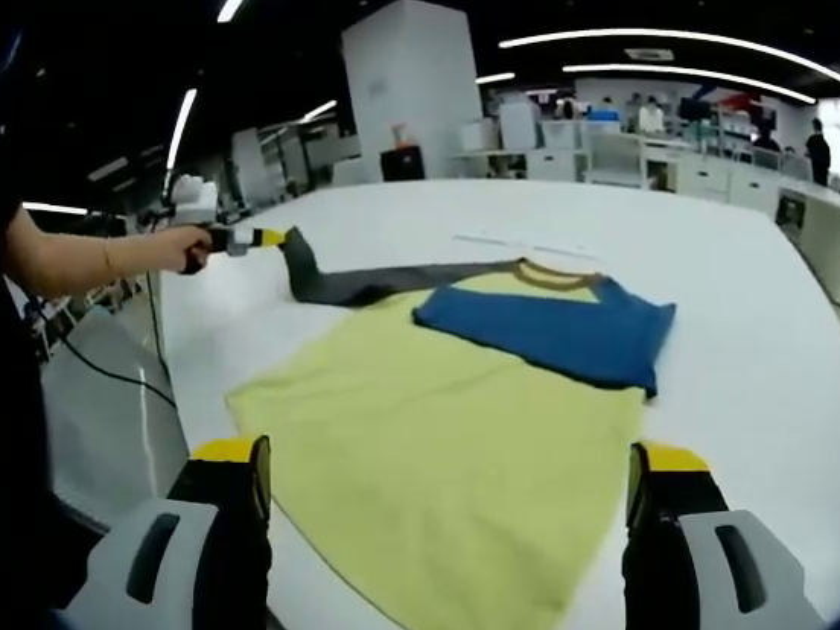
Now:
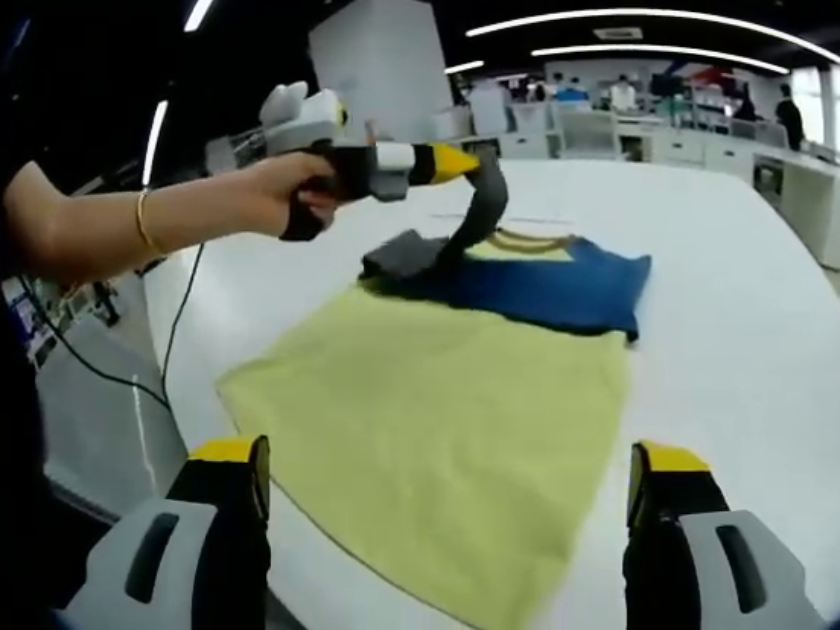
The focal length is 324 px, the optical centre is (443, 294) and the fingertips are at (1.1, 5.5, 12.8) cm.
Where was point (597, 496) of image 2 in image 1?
[598, 555]
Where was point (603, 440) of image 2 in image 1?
[610, 500]
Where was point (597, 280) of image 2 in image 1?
[620, 327]
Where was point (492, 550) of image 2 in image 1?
[490, 597]
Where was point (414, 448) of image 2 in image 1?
[420, 489]
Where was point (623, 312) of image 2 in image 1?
[643, 366]
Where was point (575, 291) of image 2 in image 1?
[598, 338]
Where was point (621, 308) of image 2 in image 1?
[642, 360]
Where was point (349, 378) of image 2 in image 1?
[359, 409]
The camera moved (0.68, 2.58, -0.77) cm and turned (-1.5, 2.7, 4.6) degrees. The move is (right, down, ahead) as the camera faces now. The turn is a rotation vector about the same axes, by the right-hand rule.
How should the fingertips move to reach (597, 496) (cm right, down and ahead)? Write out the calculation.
Same point in image 1: (598, 555)
Lens distortion: too large to triangulate
Estimated depth: about 14.3 cm
Right of the camera: about 8.8 cm
Down from the camera: about 11.6 cm
From the fingertips = (right, down, depth) - fingertips = (8.8, 11.6, 14.3) - (1.1, 5.5, 12.8) = (7.7, 6.1, 1.5) cm
Between the fingers? no
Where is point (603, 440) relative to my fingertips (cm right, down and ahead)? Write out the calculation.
Same point in image 1: (610, 500)
Lens distortion: too large to triangulate
Estimated depth: about 17.3 cm
Right of the camera: about 10.2 cm
Down from the camera: about 9.3 cm
From the fingertips = (right, down, depth) - fingertips = (10.2, 9.3, 17.3) - (1.1, 5.5, 12.8) = (9.1, 3.8, 4.5) cm
Between the fingers? no
